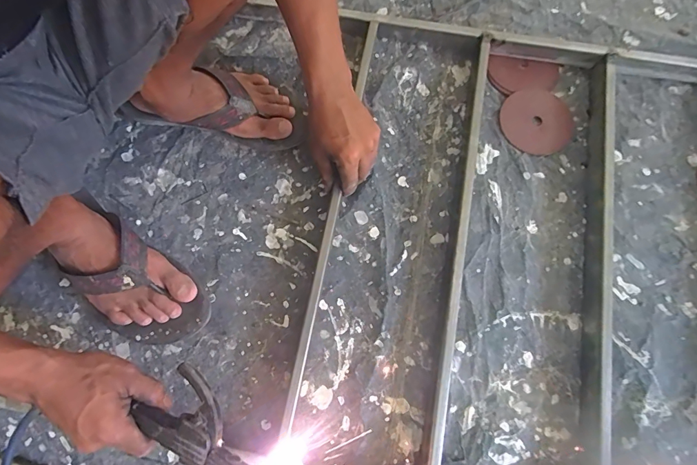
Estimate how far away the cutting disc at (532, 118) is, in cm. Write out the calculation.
Edge pixels: (499, 122), (574, 122)
Actual size ≈ 10.9 cm
Size in the image = 574 - 499 = 75 px
Focal length ≈ 390 px
Distance = focal length * actual size / size in the image = 390 * 10.9 / 75 = 56.7 cm
